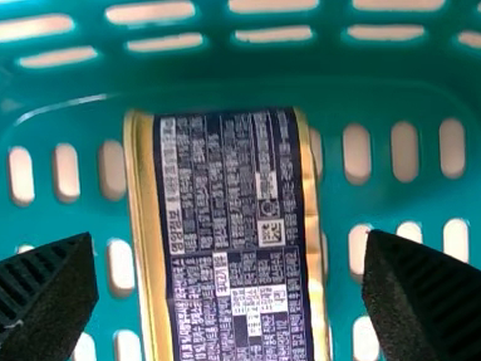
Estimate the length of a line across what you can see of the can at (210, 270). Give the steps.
Physical size ≈ 5.5 cm
Endpoints: (137, 278), (323, 260)
Size in pixels = √((323 - 137)² + (278 - 260)²) = 187 px
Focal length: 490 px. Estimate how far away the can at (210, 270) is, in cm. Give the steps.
Distance from the camera = focal length × physical size / size in pixels = 490 × 5.5 / 187 = 14.4 cm
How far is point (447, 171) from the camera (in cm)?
18.6
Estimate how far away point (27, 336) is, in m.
0.099
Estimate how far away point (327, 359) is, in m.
0.145
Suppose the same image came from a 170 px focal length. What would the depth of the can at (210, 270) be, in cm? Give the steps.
Distance from the camera = focal length × physical size / size in pixels = 170 × 5.5 / 187 = 5.0 cm
